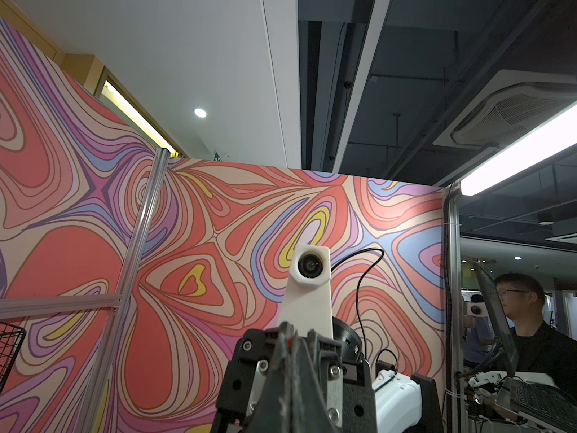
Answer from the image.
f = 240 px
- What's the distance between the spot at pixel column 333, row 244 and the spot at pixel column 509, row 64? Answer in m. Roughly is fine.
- Somewhere around 2.34 metres.
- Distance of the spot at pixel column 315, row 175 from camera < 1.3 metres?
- Yes.
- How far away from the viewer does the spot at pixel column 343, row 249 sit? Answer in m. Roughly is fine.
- Roughly 0.78 metres from the viewpoint.
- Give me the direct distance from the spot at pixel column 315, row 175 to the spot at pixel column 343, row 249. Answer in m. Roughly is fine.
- About 0.25 metres apart.
